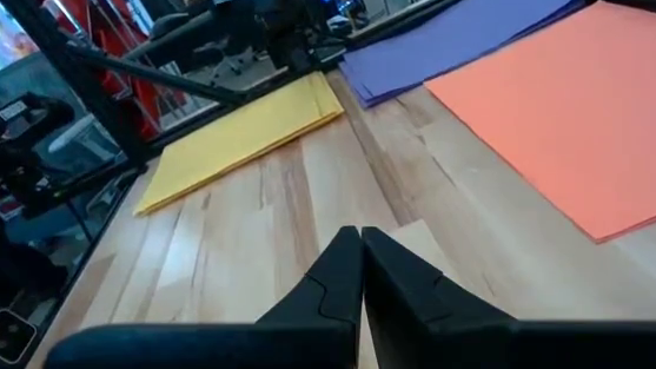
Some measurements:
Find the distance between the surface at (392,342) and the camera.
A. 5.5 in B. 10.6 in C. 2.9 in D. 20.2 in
C. 2.9 in
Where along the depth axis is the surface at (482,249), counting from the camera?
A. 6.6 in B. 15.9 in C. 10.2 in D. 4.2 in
C. 10.2 in
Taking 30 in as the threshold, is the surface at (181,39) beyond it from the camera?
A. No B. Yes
B. Yes
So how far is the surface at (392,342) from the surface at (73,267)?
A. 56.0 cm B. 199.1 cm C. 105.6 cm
A. 56.0 cm
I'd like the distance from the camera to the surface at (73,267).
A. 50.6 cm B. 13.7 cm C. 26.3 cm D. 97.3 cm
A. 50.6 cm
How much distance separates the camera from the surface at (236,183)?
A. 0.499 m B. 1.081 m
A. 0.499 m
